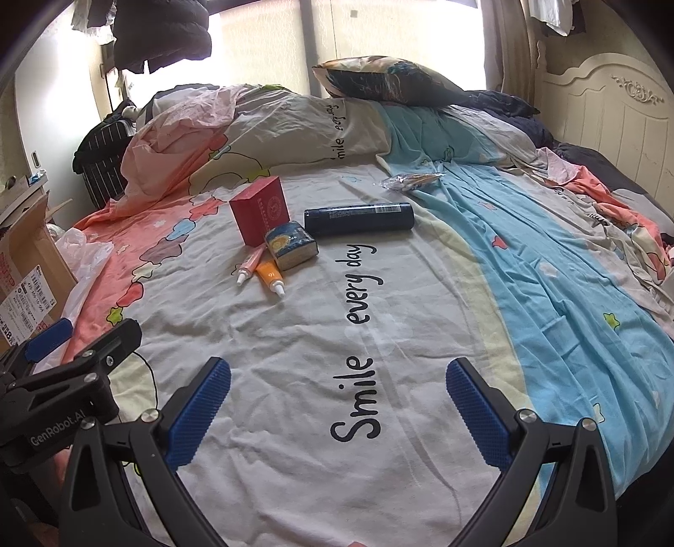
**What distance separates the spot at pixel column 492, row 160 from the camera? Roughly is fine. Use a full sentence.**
The spot at pixel column 492, row 160 lies at roughly 48 cm from the camera.

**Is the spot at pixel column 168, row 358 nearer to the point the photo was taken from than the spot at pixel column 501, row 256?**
Yep.

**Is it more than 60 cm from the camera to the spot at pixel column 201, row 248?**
Nope.

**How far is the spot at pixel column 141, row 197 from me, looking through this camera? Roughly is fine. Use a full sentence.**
The spot at pixel column 141, row 197 lies at roughly 46 cm from the camera.

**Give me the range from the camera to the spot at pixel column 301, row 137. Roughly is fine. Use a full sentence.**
The spot at pixel column 301, row 137 is at a depth of 47 cm.

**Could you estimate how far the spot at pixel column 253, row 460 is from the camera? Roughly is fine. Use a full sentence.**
Looking through the camera, the spot at pixel column 253, row 460 is about 14 cm away.

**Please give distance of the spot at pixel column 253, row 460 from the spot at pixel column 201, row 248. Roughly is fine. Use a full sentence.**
In the real scene, the spot at pixel column 253, row 460 and the spot at pixel column 201, row 248 are separated by 29 cm, point to point.

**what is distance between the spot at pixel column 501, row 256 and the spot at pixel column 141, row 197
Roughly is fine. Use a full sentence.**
distance from the spot at pixel column 501, row 256 to the spot at pixel column 141, row 197 is roughly 72 cm

